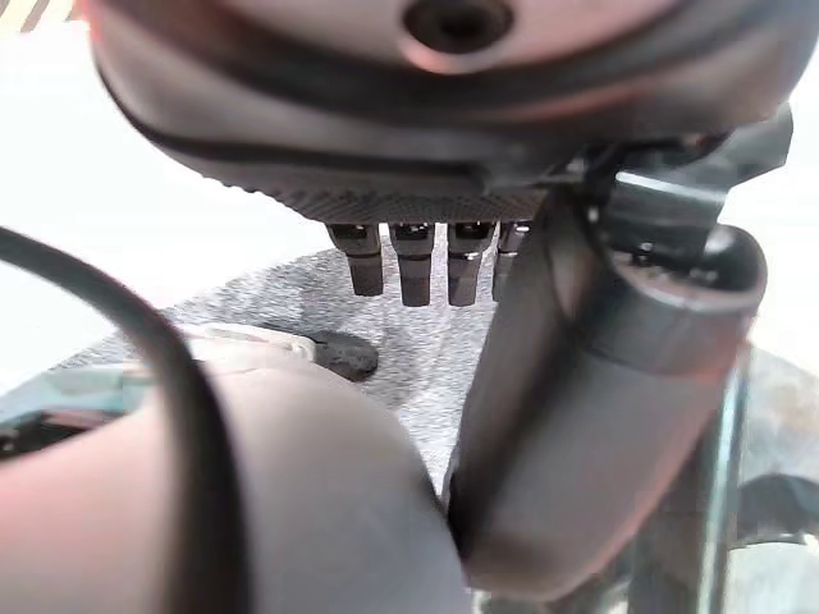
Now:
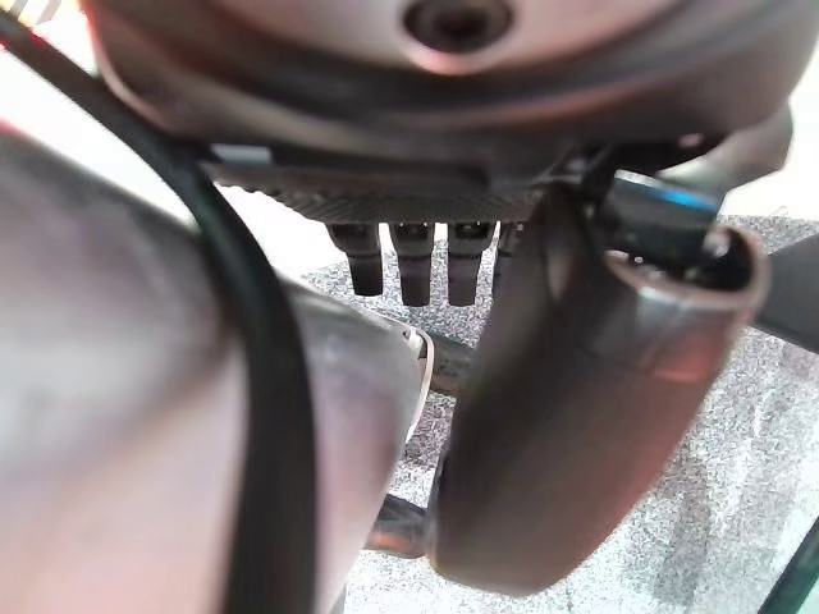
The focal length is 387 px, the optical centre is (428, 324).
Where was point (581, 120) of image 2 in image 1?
on the gripper
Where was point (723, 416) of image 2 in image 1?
hidden
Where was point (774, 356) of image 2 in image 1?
hidden
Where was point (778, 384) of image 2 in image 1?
hidden
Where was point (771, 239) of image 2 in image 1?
hidden
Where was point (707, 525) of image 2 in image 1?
hidden
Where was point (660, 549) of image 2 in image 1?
hidden
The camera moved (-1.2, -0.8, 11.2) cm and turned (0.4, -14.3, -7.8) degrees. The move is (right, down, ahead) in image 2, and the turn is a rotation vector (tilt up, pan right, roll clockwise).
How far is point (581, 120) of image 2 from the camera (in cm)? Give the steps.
In image 1: it moves with the camera, so can't triangulate
Estimated depth ≈ 5.1 cm
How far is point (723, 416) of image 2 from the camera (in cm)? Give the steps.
In image 1: hidden, so can't triangulate
Estimated depth ≈ 53.0 cm
